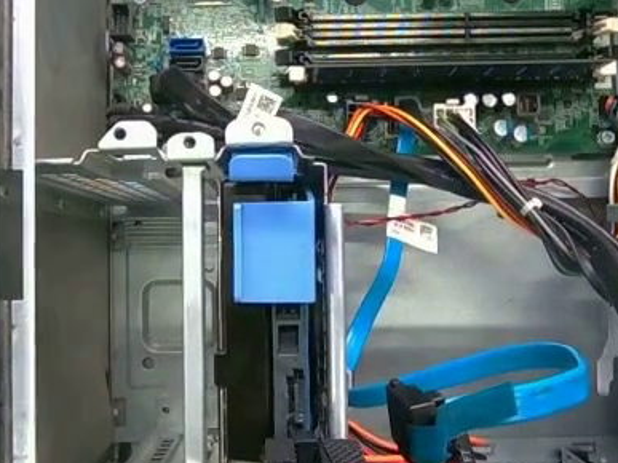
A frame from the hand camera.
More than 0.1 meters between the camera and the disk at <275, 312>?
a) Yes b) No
a
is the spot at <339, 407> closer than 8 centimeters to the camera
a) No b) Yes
a
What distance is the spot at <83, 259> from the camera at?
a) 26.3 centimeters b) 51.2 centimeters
a
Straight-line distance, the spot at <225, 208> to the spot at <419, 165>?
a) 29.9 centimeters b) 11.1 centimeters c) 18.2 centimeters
b
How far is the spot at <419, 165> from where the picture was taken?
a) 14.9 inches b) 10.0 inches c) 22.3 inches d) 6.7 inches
b
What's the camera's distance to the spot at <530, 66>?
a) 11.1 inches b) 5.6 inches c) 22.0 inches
a
